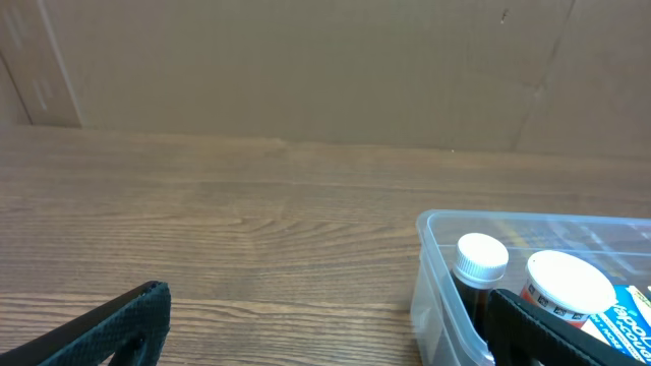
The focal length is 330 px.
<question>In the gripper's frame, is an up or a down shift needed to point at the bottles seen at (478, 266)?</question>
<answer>down</answer>
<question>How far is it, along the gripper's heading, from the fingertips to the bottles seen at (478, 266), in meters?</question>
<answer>0.081 m</answer>
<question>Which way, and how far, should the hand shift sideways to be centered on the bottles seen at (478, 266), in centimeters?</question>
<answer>right by 8.9 cm</answer>
